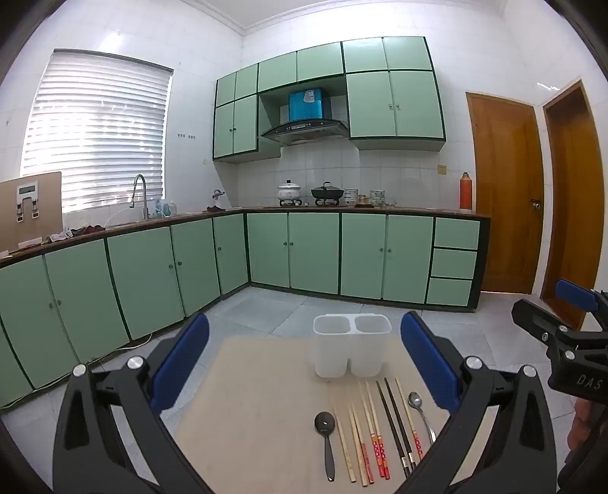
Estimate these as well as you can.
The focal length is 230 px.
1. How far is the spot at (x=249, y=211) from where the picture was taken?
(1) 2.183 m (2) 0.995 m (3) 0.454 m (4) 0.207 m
1
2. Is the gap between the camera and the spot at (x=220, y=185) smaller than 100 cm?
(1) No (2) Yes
1
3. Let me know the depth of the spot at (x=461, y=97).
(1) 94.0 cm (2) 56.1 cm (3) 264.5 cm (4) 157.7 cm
4
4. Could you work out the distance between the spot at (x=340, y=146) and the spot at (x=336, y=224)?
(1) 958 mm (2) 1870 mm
1
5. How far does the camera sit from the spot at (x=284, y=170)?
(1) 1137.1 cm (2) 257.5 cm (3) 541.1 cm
2
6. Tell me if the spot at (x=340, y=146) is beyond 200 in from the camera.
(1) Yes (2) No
2
